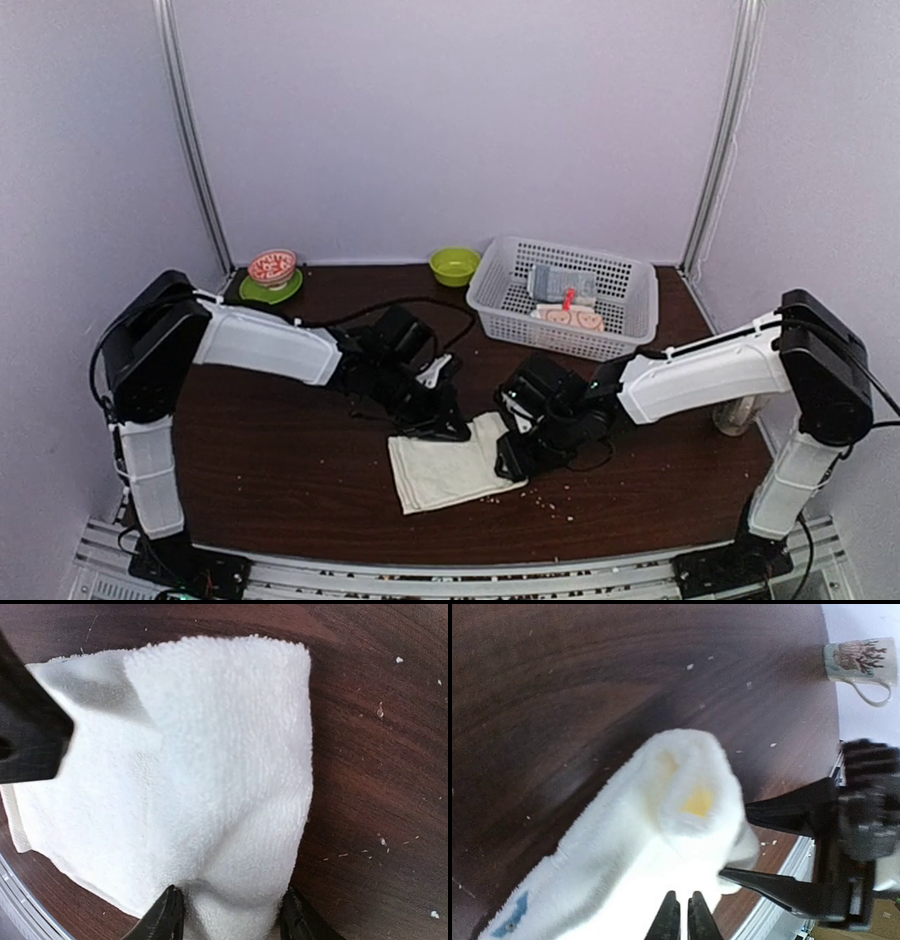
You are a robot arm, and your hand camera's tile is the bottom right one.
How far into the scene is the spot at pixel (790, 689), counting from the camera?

9.2 inches

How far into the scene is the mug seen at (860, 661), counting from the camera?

11.3 inches

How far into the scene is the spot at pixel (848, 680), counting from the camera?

13.0 inches

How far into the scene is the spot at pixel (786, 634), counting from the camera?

8.6 inches

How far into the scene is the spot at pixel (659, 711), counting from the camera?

4.7 inches

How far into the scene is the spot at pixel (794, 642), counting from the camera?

9.3 inches

